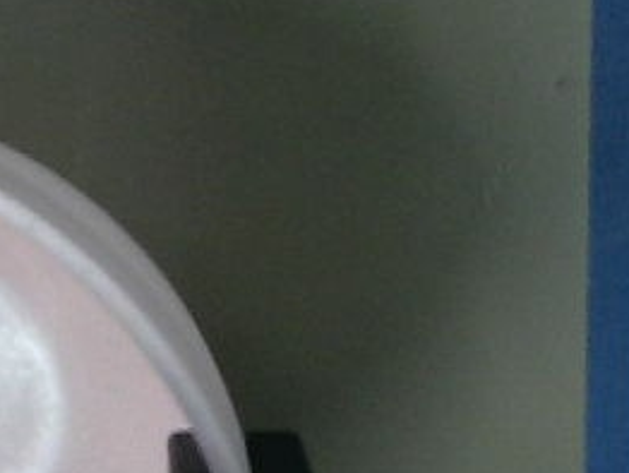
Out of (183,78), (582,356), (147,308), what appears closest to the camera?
(147,308)

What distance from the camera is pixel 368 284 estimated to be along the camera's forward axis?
7.57 inches

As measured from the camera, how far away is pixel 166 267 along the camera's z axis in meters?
0.187

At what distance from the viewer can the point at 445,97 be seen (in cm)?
18.4

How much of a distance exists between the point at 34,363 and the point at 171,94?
1.89 inches

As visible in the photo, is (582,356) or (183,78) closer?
(183,78)

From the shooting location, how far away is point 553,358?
200 millimetres

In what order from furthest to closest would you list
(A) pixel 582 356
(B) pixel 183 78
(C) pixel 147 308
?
(A) pixel 582 356 > (B) pixel 183 78 > (C) pixel 147 308

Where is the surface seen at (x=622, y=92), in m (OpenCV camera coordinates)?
(0.049, -0.024, 0.187)

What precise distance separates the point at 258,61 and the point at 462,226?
0.144ft

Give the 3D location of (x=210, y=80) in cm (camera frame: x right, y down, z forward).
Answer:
(-1.7, -2.5, 17.9)

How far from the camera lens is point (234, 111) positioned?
0.593 ft

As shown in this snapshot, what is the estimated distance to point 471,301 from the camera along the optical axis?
0.641 ft

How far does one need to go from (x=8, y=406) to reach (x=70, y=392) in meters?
0.012

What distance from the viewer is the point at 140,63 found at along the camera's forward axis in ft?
0.579

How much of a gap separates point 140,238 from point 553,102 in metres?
0.071

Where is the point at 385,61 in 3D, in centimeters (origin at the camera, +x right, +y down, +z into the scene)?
(1.1, -2.8, 18.1)

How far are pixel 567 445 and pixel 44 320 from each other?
3.69 inches

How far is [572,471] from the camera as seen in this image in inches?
8.15

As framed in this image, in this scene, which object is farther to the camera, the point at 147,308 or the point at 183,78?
the point at 183,78

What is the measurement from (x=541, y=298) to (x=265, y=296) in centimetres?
4.6

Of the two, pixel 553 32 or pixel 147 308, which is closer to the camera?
pixel 147 308

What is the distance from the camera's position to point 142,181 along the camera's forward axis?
7.19 inches
